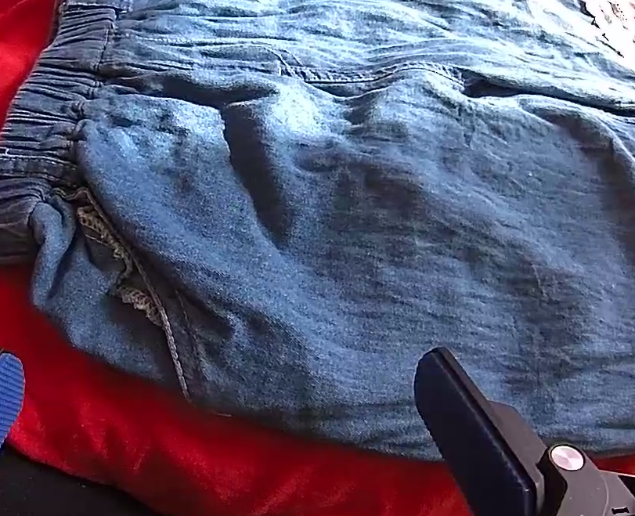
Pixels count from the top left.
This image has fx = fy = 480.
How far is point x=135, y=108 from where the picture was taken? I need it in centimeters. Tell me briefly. In camera coordinates, point x=135, y=108 has a depth of 18.7 cm.
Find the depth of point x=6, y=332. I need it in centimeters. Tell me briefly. Point x=6, y=332 lies at roughly 15.2 cm from the camera.
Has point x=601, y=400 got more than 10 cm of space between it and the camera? yes
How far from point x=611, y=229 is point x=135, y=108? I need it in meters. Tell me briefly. The vector from point x=135, y=108 to point x=611, y=229 has a length of 0.234 m.
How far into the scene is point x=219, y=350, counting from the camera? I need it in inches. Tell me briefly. Along the camera's viewing axis, point x=219, y=350 is 5.9 in out.
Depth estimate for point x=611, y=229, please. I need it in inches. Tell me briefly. The distance from the camera to point x=611, y=229 is 8.3 in.
